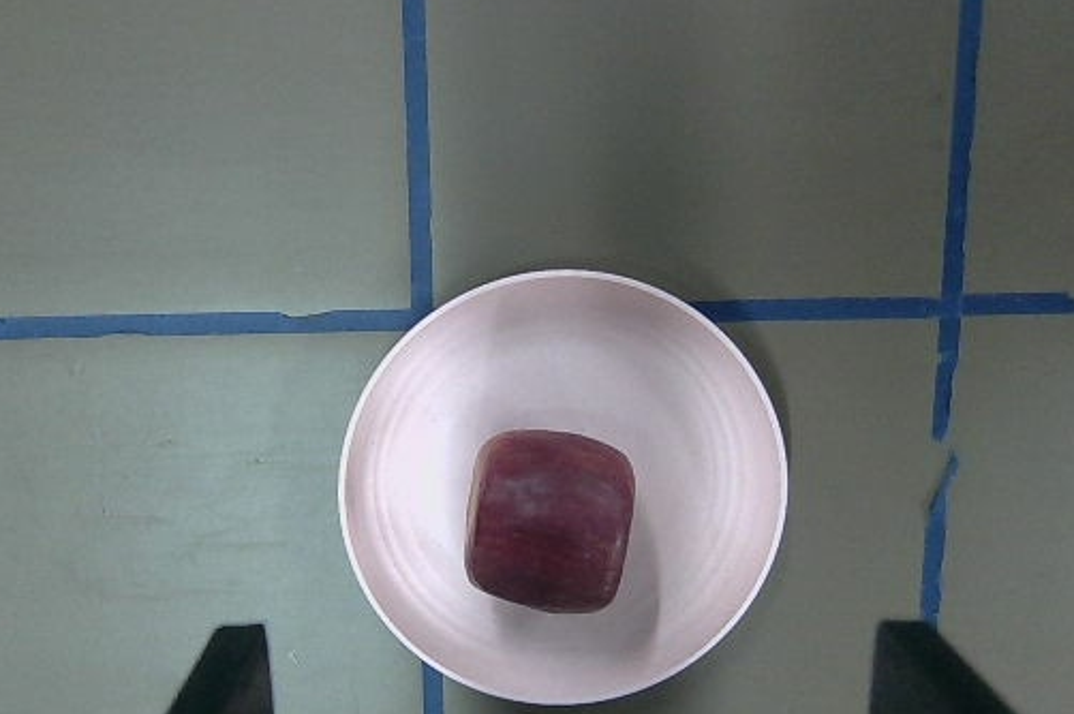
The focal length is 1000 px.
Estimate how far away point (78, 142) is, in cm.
42.9
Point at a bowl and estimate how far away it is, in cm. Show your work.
Position in the image: (600, 355)
Opposite edges: (339, 487), (786, 487)
Size in pixels = 786 - 339 = 447 px
Physical size ≈ 19.4 cm
Distance = focal length × physical size / size in pixels = 1000 × 19.4 / 447 = 43.4 cm
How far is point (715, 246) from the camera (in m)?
0.44
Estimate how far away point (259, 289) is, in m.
0.44
